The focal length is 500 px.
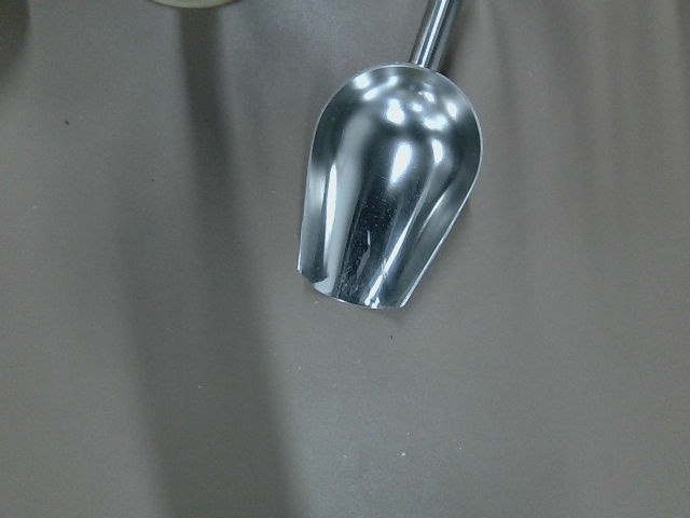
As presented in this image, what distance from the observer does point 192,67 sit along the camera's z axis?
31.8 centimetres

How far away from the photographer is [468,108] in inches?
11.00

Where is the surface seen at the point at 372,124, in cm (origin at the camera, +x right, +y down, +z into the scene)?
(1.5, -7.7, 28.8)

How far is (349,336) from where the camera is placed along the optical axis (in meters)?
0.329

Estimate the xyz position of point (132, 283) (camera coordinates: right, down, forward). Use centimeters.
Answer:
(-14.0, 1.7, 32.5)

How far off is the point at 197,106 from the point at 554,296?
0.863 ft

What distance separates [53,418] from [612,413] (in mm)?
373

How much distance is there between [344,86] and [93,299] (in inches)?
8.26

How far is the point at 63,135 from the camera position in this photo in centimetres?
31.9

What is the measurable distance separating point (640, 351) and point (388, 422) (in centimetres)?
17.5

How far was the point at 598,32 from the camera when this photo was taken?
0.321 metres

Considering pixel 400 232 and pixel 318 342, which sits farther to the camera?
pixel 318 342

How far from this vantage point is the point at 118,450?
331mm

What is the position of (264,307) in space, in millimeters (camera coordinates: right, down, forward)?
(-54, 33, 327)

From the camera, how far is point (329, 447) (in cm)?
33.3

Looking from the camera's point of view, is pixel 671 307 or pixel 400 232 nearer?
pixel 400 232

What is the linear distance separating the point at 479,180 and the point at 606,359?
147 millimetres

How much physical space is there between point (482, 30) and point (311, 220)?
165 mm

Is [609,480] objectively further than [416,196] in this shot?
Yes

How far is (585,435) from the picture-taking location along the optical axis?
0.335 metres

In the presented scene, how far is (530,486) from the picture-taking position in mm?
336
